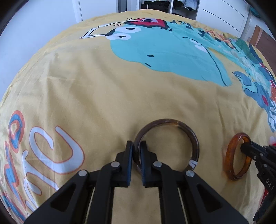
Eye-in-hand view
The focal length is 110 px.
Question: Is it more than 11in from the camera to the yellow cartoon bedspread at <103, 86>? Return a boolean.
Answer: False

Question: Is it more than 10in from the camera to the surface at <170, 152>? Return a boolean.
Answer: False

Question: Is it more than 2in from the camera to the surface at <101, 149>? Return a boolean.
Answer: True

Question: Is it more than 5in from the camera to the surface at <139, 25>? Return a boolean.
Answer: True

